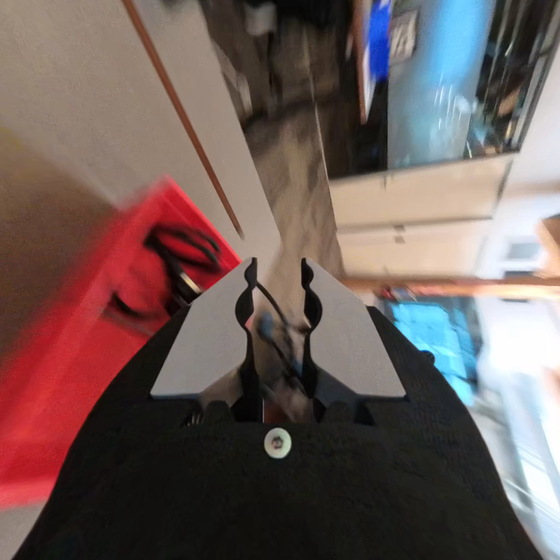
- the spot at pixel (339, 231) depth estimate: 459 centimeters
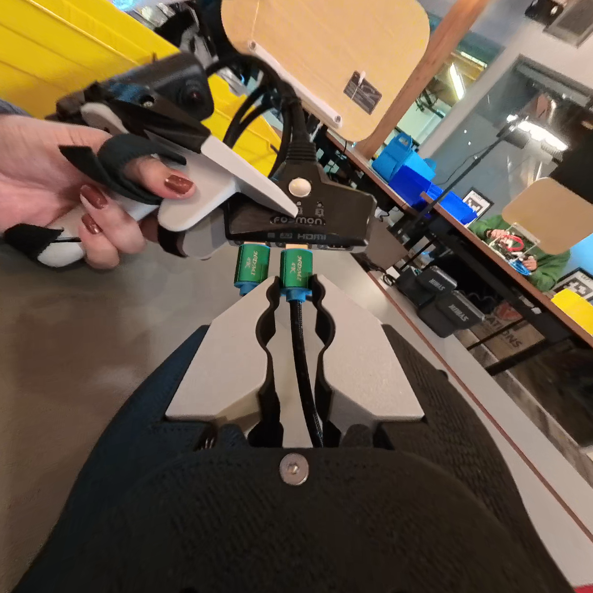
- the spot at pixel (184, 226) depth estimate: 14 centimeters
